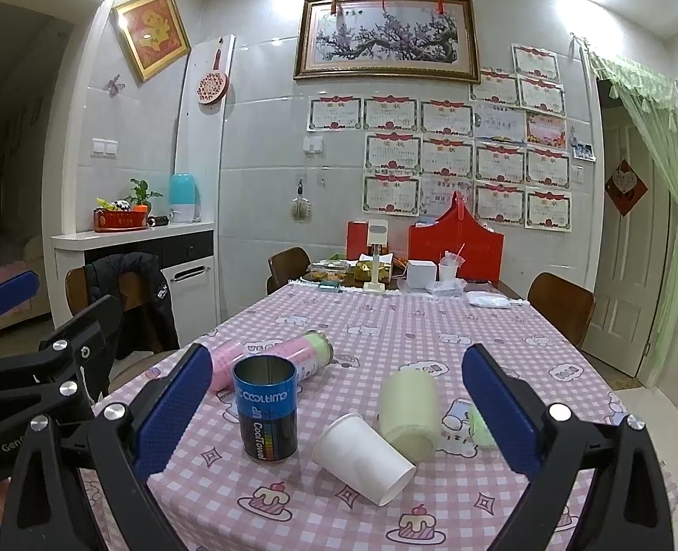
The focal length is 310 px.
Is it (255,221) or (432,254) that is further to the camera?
(255,221)

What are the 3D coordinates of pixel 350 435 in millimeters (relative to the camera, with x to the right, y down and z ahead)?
(11, 157, 279)

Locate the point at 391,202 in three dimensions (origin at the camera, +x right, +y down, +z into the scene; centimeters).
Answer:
(25.1, -35.0, 147.2)

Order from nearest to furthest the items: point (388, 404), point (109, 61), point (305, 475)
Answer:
1. point (305, 475)
2. point (388, 404)
3. point (109, 61)

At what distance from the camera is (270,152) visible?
1556 millimetres

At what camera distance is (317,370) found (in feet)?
1.62

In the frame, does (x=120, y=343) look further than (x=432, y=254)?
No

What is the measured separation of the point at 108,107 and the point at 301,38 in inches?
43.27

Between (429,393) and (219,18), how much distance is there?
2.30 metres

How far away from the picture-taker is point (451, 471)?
0.958ft

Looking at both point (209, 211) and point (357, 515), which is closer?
point (357, 515)

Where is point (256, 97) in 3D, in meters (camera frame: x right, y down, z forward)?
(-0.464, -0.985, 1.509)

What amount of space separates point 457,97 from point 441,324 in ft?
3.84

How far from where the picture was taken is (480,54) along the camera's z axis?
1.20m

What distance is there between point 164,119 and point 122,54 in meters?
0.52

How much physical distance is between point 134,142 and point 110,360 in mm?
1147

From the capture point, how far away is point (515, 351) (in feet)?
1.94

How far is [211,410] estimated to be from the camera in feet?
1.26

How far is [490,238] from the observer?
3.962ft

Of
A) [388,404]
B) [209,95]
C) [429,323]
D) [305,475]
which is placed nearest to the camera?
[305,475]

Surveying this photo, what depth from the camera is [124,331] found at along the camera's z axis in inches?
39.64

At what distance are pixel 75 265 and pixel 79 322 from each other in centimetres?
116.8

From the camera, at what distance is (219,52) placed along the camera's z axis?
145.5cm
